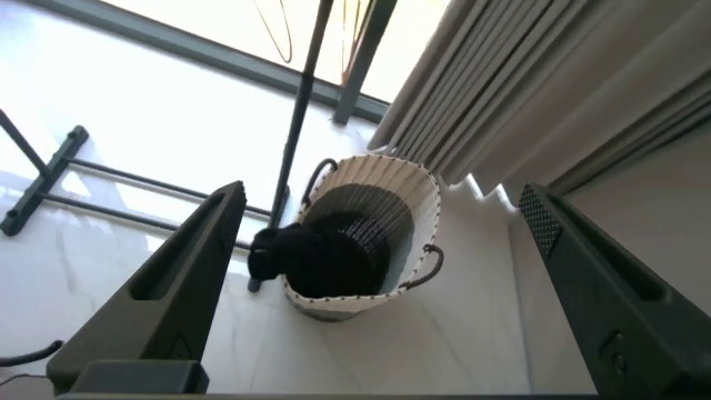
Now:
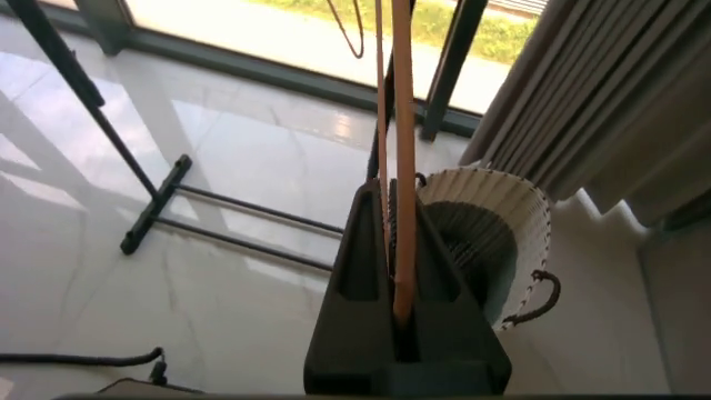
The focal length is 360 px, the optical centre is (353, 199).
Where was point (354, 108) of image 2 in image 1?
[269, 87]
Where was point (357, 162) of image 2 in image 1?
[268, 141]
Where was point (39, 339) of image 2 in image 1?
out of view
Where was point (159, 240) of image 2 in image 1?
[48, 219]
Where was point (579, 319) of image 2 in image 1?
[462, 284]
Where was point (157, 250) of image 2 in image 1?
[46, 230]
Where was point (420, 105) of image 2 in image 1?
[335, 89]
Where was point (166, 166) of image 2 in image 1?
[54, 136]
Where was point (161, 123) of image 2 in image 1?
[45, 87]
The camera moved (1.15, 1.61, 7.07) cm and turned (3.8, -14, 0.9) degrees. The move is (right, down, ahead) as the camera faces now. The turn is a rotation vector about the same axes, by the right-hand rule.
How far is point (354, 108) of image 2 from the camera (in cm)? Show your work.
In image 1: (269, 87)
Lens distortion: small
Without the rotation = (269, 87) rotated by (-3.8, 14, -0.9) degrees = (358, 116)
Parallax in y = 116 - 108 = 8 px, too small to triangulate
Depth by eye: about 150.7 cm
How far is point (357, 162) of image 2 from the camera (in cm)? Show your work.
In image 1: (268, 141)
Lens distortion: small
Without the rotation = (268, 141) rotated by (-3.8, 14, -0.9) degrees = (357, 167)
Parallax in y = 167 - 162 = 5 px, too small to triangulate
Depth by eye: about 140.7 cm
